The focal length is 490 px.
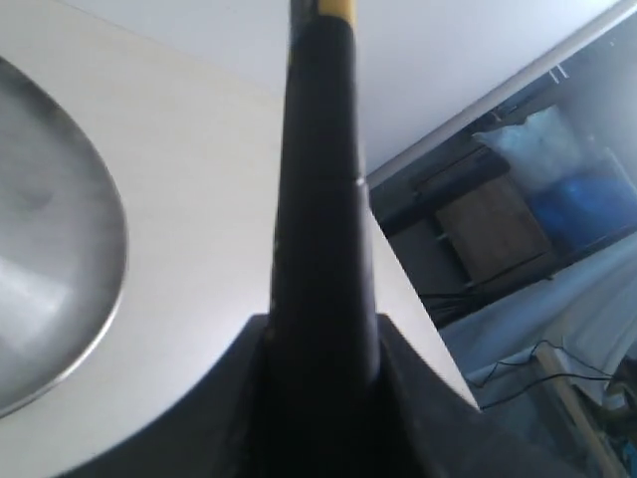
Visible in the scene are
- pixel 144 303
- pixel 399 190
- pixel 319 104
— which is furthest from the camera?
pixel 399 190

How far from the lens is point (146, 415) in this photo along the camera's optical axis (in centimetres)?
29.4

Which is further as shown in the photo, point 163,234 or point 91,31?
point 91,31

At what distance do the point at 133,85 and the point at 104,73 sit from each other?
32 mm

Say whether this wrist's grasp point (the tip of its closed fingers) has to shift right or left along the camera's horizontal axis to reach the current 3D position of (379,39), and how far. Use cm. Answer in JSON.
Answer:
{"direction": "right", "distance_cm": 10.0}

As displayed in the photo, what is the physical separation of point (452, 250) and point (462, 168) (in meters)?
0.842

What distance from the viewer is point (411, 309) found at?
739mm

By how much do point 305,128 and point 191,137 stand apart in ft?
1.367

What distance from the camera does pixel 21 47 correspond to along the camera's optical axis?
38.1 cm

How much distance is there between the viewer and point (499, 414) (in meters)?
1.529

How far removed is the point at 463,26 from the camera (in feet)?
2.965

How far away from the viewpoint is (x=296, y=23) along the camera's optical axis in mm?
137

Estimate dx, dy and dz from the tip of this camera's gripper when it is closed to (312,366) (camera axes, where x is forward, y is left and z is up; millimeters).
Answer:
(-33, 3, 5)

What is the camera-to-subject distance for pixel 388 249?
2.634 feet

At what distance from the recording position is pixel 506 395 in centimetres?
153.0

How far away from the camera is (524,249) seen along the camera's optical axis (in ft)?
9.343

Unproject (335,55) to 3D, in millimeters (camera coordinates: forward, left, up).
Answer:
(127, -5, 42)

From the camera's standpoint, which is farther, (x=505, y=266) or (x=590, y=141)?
(x=505, y=266)

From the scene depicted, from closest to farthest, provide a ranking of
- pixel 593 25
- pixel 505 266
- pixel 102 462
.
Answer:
pixel 102 462 < pixel 593 25 < pixel 505 266

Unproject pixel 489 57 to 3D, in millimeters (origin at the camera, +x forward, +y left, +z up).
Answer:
(1091, -380, 353)

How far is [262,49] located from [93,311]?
477mm

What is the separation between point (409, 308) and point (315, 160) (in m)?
0.659

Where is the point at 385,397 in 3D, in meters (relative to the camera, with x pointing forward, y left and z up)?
(0.087, -0.012, -0.032)

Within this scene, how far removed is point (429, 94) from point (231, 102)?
0.612 m

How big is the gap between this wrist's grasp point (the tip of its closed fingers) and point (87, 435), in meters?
0.204

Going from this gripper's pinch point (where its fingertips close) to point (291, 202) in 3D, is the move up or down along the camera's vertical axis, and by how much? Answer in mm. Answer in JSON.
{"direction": "up", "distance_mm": 35}

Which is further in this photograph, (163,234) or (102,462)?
(163,234)
